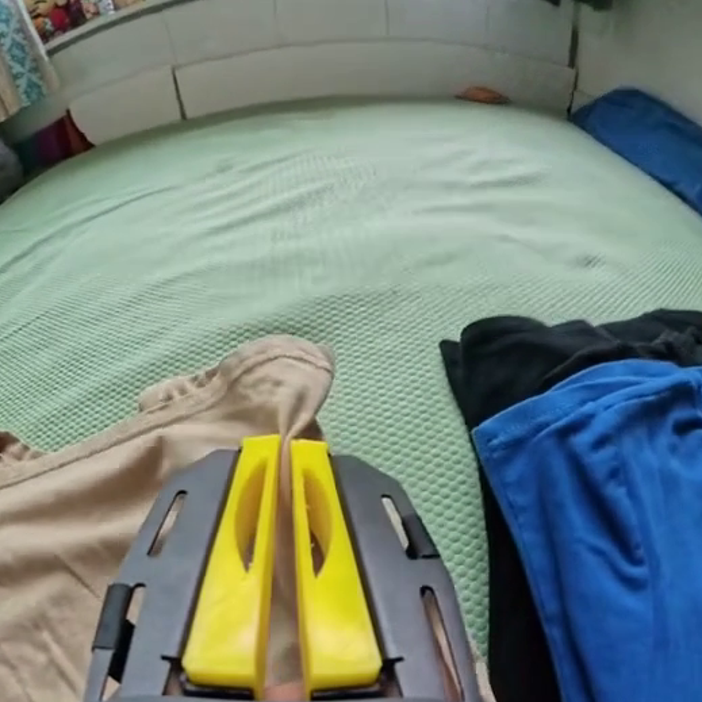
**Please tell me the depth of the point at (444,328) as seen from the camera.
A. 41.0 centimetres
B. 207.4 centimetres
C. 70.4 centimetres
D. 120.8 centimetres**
A

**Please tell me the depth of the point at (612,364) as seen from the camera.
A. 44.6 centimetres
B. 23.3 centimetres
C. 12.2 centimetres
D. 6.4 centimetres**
B

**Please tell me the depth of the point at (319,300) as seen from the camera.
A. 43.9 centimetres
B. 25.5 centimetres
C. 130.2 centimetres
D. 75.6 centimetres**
A

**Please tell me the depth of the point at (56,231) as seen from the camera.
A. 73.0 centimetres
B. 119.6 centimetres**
A

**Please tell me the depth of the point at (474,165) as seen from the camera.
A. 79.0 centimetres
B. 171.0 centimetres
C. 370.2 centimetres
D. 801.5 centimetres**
A

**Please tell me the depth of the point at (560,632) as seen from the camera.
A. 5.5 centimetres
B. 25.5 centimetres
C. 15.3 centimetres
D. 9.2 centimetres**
C

